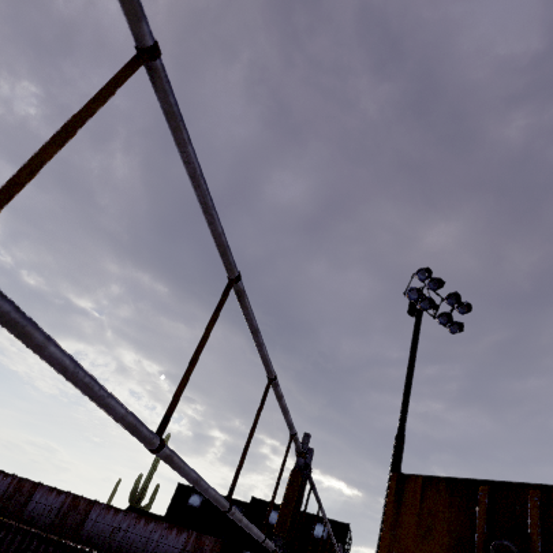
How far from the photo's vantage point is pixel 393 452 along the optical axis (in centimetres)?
1283

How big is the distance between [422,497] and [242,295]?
2785mm

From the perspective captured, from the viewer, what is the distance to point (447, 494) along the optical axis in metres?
3.09

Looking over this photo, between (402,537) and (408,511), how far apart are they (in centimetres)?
19

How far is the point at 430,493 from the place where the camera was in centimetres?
318

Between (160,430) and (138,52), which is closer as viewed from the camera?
(138,52)

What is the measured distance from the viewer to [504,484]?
290 cm

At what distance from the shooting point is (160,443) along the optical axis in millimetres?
971

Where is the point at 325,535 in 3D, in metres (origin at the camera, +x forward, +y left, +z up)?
(23.75, -2.88, -14.75)

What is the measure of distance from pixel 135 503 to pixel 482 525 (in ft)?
128

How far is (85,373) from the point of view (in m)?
0.73

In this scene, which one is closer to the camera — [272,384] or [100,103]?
[100,103]

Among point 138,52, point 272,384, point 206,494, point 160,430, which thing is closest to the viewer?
point 138,52

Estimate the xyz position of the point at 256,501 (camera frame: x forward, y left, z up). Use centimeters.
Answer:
(2564, 114, -1362)

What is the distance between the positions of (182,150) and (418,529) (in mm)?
3260

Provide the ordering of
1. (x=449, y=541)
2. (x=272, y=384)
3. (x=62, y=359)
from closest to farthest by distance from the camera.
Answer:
(x=62, y=359), (x=272, y=384), (x=449, y=541)

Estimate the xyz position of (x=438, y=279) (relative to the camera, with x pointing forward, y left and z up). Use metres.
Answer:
(15.49, -5.94, -0.11)

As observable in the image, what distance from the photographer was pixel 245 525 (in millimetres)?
1616

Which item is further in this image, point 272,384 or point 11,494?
point 11,494

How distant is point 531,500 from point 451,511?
567 mm

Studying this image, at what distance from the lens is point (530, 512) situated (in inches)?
104

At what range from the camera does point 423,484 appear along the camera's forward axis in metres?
3.26
